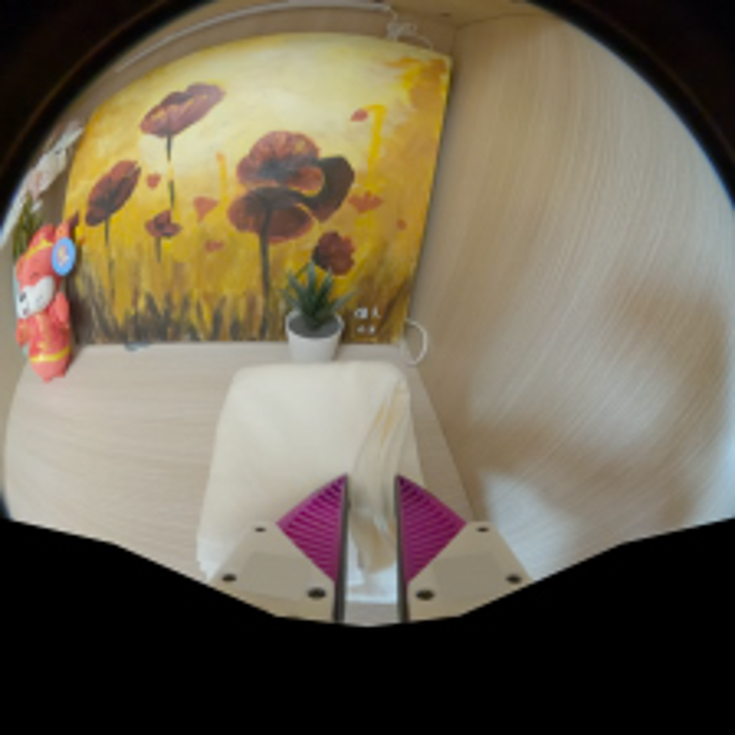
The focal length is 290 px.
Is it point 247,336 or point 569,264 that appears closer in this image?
point 569,264

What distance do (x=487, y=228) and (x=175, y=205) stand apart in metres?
0.299

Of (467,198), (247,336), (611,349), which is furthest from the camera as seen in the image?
(247,336)

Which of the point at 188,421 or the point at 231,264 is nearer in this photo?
the point at 188,421

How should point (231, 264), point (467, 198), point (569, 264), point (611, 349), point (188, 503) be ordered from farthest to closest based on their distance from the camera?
point (231, 264)
point (467, 198)
point (188, 503)
point (569, 264)
point (611, 349)

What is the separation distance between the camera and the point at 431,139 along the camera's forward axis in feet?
0.719

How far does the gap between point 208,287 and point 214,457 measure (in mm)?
189

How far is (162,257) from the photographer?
23.4 centimetres

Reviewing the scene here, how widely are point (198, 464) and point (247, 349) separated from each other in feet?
0.492

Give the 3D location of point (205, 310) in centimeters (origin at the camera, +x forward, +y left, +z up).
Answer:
(28.2, 18.4, 6.4)

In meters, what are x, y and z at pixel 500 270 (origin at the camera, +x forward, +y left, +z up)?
(0.192, -0.100, 0.072)

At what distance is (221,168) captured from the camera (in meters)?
0.200

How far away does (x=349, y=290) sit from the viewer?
0.309 metres

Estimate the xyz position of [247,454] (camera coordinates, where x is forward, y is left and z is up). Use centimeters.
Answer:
(18.2, 8.4, -6.1)

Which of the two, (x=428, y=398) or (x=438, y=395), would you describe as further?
(x=428, y=398)

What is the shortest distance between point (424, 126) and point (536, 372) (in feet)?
0.847

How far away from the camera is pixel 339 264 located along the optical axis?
28.9 cm

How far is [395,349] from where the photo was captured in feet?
1.189

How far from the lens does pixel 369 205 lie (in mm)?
257

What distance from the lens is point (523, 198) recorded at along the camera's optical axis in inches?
5.98

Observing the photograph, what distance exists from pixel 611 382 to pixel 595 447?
0.036 meters

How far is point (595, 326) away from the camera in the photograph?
0.114 m

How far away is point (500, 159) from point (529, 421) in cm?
20.0
